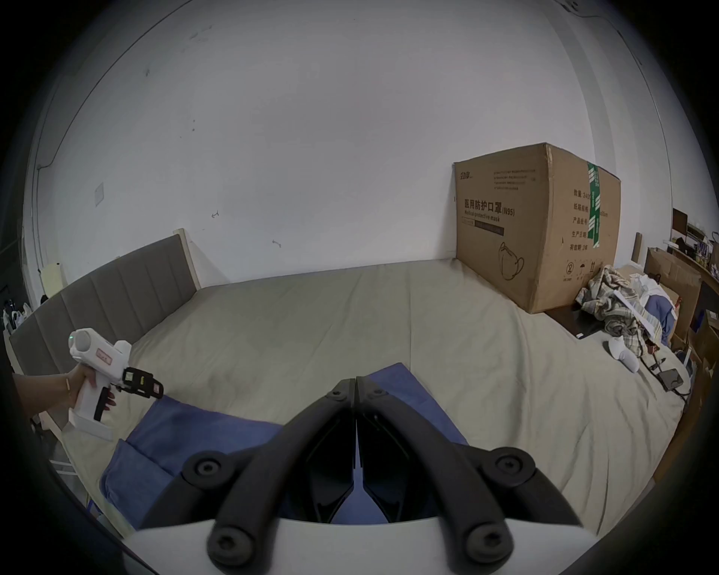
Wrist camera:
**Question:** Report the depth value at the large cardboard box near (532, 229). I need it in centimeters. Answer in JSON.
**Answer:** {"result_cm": 46.7}

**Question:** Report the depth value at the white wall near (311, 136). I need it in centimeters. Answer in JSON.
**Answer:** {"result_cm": 80.7}

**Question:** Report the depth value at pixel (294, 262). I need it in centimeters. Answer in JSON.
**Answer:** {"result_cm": 106.1}

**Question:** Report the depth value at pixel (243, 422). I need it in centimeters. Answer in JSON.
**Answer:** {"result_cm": 30.2}

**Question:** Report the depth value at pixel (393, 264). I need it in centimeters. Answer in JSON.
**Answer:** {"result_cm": 103.5}

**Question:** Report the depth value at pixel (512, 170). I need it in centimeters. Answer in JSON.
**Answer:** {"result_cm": 48.7}

